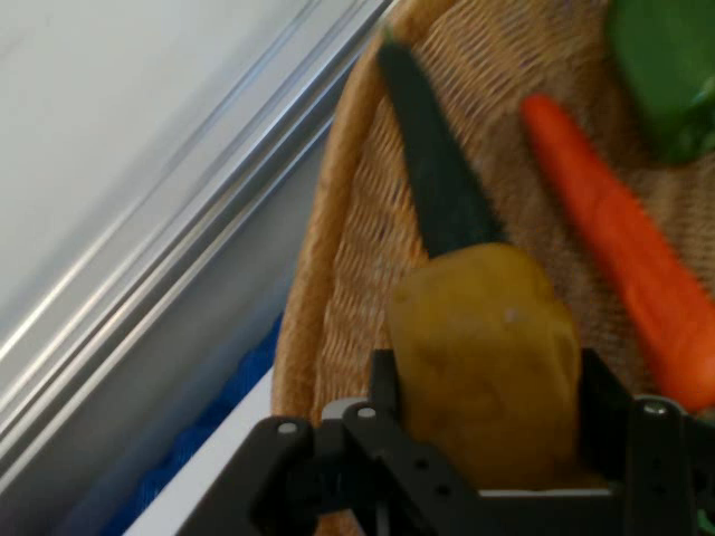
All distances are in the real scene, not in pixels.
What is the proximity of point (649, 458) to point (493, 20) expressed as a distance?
0.31 meters

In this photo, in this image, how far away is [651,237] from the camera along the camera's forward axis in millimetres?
301

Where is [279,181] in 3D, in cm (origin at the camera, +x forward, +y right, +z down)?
(50.2, -5.8, -6.4)

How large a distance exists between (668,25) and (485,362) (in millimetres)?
222

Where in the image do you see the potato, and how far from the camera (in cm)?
(487,362), 15.3 cm

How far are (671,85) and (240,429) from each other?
0.29 meters

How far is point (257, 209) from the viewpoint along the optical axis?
0.51m

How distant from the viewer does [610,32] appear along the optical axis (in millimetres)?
318

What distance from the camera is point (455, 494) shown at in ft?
0.33

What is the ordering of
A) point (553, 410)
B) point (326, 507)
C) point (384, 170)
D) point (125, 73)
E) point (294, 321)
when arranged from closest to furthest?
point (326, 507), point (553, 410), point (294, 321), point (384, 170), point (125, 73)

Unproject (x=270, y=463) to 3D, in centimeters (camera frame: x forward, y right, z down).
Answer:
(12.0, -1.5, 3.5)

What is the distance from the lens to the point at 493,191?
36.3cm

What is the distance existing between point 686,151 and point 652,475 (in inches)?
9.86

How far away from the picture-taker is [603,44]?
0.32m

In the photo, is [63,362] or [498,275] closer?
[498,275]

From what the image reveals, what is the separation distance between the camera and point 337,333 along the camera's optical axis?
334mm

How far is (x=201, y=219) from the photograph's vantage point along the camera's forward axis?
48.1 centimetres

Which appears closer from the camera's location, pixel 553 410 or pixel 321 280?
pixel 553 410
